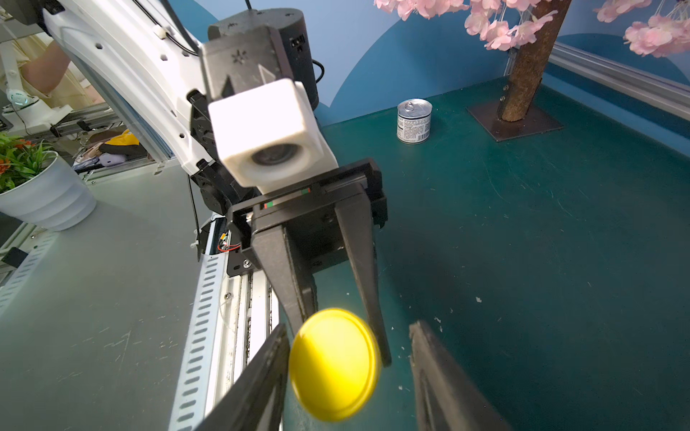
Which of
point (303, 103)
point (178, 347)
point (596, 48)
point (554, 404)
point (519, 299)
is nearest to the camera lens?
point (303, 103)

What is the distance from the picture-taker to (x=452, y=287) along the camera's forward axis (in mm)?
334

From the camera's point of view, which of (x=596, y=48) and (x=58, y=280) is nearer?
(x=58, y=280)

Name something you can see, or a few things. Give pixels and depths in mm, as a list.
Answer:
- yellow lid [334,364]: 85 mm

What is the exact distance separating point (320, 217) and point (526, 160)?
0.49 metres

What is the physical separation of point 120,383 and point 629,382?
1.933ft

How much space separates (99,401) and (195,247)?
0.699 ft

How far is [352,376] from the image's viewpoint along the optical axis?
0.08m

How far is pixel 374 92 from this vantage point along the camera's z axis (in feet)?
2.13

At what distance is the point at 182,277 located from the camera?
408 millimetres

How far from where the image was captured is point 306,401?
0.08m

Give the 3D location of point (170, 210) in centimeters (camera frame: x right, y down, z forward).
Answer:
(-37.8, 1.8, 52.2)

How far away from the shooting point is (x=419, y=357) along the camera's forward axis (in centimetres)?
8.8

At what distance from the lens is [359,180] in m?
0.17

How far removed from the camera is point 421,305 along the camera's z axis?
32.5 centimetres

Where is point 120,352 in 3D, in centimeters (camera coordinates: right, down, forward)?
(-31.7, 19.9, 34.0)

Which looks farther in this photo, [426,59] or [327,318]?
[426,59]

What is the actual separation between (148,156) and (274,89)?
788 millimetres
